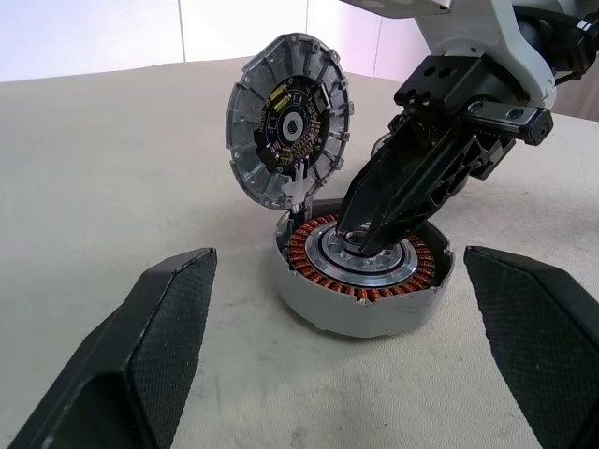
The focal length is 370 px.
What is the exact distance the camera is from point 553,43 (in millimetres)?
167

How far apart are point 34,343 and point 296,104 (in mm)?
148

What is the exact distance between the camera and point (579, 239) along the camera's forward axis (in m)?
0.230

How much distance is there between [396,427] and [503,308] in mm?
64

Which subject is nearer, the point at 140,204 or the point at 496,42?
the point at 496,42

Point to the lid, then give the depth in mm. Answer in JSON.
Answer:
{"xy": [287, 130], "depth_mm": 171}

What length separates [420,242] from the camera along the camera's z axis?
7.16 inches

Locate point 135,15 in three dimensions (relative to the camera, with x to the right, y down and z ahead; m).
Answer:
(-0.280, -0.361, 0.615)

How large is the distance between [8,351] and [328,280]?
12.9 cm

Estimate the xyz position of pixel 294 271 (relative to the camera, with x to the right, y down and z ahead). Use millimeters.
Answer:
(-3, 18, 155)

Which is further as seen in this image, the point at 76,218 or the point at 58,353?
the point at 76,218

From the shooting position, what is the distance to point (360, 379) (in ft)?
0.454

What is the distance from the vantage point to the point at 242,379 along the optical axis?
13.6cm

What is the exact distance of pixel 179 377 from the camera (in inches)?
2.91

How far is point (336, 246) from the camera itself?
0.579 ft

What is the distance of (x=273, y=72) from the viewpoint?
0.148m

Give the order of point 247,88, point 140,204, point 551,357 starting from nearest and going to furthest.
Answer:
point 551,357 < point 247,88 < point 140,204

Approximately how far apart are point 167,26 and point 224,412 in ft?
2.379
